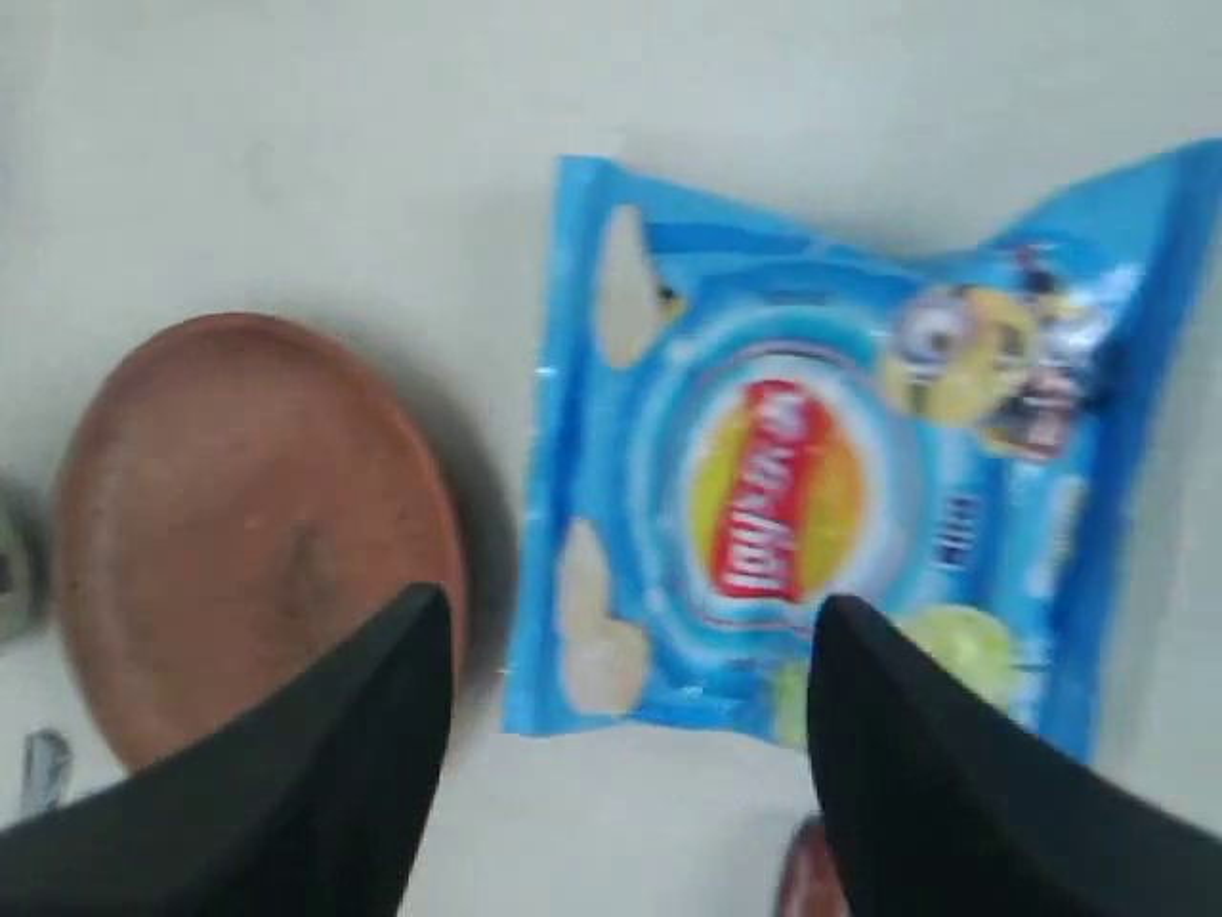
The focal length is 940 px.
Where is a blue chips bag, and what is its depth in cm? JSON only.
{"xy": [837, 419], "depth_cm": 16.2}
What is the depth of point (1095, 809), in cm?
7.1
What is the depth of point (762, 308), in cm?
16.8
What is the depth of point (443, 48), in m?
0.240
